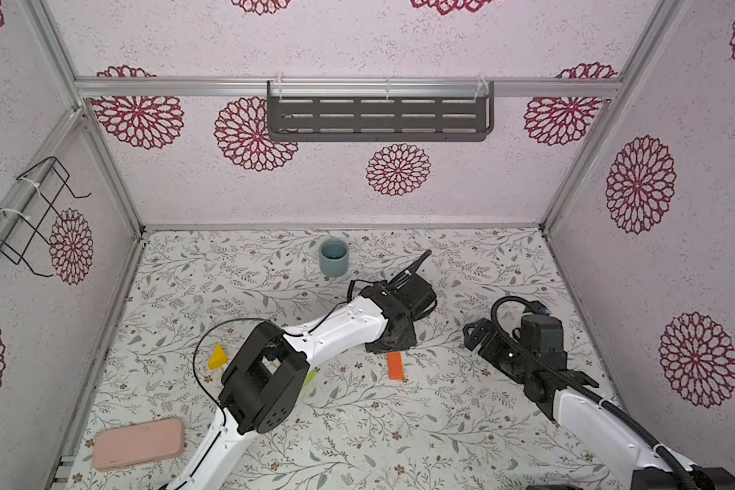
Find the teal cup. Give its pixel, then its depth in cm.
(333, 255), 111.1 cm
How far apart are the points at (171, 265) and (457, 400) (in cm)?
78.4
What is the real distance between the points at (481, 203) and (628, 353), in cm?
51.5
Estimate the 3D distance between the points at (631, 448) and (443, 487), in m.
0.405
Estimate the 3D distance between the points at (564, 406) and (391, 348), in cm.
31.0
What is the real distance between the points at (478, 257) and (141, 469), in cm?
93.7
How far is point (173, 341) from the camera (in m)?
1.006
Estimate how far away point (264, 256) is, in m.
1.177
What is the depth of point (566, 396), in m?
0.600
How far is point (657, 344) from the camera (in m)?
0.888
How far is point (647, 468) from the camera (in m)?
0.453
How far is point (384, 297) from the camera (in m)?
0.718
